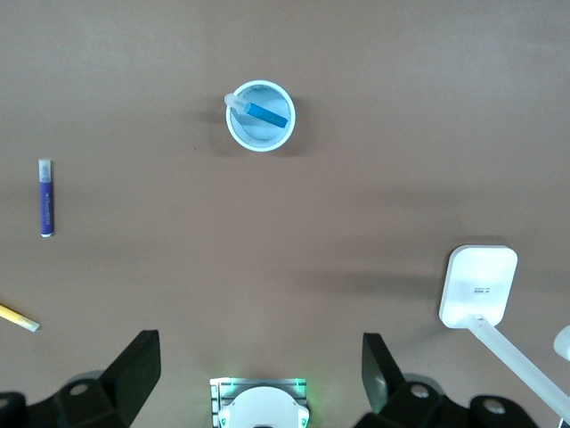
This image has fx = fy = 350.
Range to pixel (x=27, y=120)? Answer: 53.3 centimetres
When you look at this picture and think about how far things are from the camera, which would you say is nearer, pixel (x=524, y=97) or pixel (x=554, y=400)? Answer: pixel (x=554, y=400)
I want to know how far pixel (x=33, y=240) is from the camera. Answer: 59.5 centimetres
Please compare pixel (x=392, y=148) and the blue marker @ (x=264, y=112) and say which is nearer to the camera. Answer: the blue marker @ (x=264, y=112)
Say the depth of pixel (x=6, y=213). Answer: 57.9 centimetres
